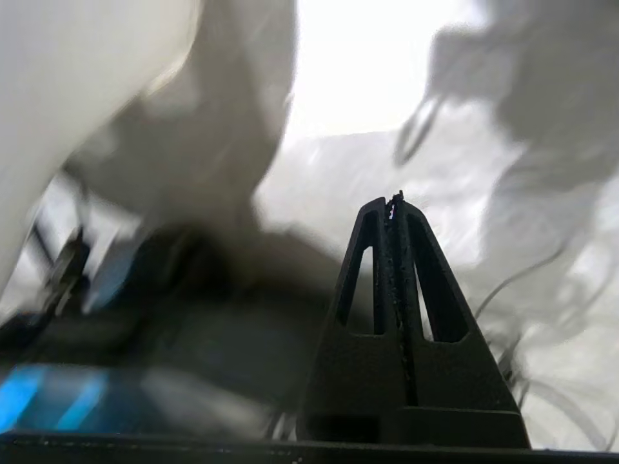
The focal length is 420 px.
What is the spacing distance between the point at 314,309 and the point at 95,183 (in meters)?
0.33

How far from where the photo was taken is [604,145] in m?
0.36

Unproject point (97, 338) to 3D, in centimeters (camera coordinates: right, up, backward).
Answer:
(-19.3, -9.7, -39.9)

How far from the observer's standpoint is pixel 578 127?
362mm

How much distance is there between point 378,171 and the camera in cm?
44.6

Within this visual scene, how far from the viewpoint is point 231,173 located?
1.670 feet

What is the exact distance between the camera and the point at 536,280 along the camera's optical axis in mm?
449

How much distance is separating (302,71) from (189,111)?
0.14 meters

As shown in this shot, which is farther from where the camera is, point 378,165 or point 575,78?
point 378,165

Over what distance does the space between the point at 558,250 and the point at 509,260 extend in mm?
52

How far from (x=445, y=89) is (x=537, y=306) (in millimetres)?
276

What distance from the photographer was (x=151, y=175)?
0.54 m

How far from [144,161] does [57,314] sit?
0.20m

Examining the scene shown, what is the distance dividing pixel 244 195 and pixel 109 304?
7.45 inches

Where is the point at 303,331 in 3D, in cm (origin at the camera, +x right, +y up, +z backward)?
(-0.6, -10.6, -44.7)

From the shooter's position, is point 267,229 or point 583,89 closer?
point 583,89

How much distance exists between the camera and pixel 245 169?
1.643 ft

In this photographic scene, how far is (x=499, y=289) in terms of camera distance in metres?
0.47

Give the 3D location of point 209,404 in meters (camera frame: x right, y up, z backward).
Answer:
(-0.083, -0.145, -0.356)

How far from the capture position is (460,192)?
0.42m
